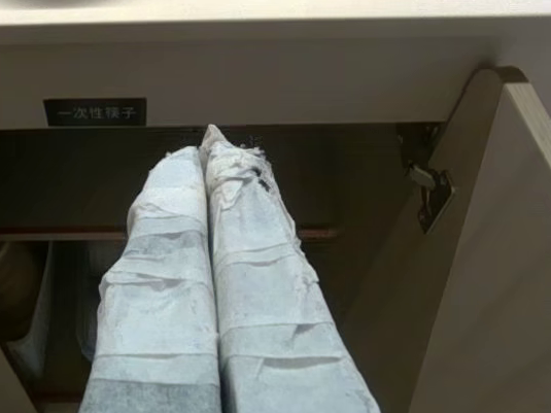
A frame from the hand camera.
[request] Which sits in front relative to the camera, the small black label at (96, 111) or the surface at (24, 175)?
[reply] the small black label at (96, 111)
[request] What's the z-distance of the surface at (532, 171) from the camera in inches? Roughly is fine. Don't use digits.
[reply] fifteen inches
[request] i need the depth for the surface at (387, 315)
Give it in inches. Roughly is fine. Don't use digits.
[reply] twenty-four inches
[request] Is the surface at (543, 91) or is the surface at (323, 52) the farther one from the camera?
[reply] the surface at (543, 91)
